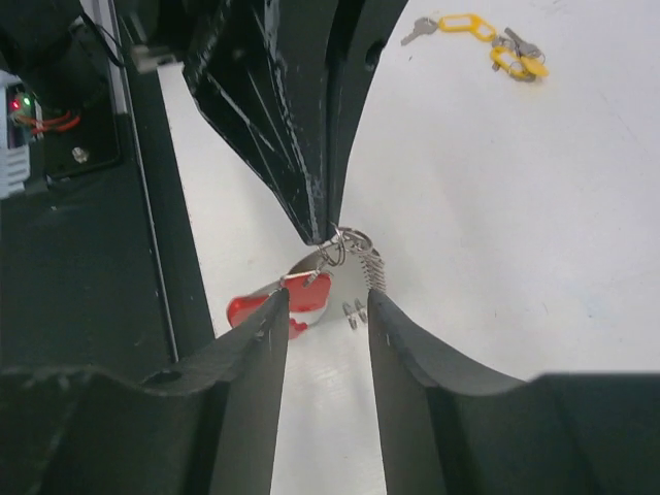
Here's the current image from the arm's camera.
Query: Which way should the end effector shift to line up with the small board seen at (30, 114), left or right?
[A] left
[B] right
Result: [A] left
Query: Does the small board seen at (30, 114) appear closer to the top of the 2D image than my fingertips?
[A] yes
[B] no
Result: [A] yes
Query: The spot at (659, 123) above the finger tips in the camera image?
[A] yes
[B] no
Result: [A] yes
